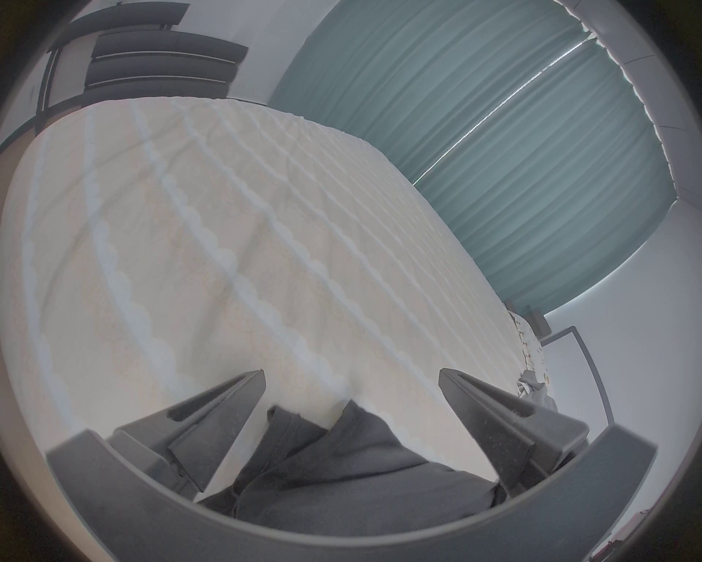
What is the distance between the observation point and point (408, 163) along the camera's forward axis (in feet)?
4.11

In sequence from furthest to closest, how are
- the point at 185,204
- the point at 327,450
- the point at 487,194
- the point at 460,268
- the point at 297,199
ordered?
the point at 487,194 → the point at 460,268 → the point at 297,199 → the point at 185,204 → the point at 327,450

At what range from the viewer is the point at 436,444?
0.17 meters

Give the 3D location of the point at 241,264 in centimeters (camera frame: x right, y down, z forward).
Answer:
(-9.1, -1.4, 14.7)

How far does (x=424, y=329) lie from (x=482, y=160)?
4.685 feet

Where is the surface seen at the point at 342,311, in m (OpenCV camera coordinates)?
(-0.007, 0.031, 0.194)

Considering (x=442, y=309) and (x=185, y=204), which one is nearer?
(x=185, y=204)

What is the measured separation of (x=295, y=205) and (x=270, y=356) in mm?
188

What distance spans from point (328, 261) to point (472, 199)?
1.45 meters

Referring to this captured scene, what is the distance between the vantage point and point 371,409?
0.15 m

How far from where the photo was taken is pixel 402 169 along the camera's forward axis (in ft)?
4.24

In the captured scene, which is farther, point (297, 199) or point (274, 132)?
point (274, 132)

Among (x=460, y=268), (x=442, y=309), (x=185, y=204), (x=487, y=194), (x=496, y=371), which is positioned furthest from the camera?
(x=487, y=194)

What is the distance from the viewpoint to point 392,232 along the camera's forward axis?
1.308 ft

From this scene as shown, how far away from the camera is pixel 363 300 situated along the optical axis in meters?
0.22

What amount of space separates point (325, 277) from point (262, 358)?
0.346 ft

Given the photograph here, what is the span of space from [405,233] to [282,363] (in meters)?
0.41

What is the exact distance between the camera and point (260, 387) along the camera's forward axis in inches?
3.49

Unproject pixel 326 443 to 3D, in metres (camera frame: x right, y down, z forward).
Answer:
(-0.015, 0.108, 0.103)

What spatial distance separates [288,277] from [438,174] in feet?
4.83

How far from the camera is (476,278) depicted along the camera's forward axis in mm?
828

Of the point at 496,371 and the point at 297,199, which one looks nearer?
the point at 297,199

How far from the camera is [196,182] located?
15.1 centimetres
